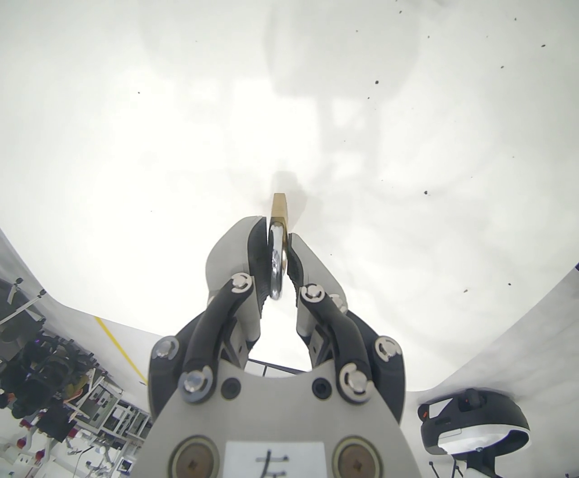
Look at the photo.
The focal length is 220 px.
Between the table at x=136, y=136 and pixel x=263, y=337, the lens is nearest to the table at x=136, y=136.
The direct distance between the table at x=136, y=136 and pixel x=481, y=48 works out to 8.1 inches.
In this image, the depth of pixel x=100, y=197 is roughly 7.3 inches.
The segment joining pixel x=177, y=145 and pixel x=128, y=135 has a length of 1.5 inches.
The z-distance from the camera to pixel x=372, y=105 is 4.5 inches.
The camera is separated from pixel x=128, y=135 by 5.8 inches.
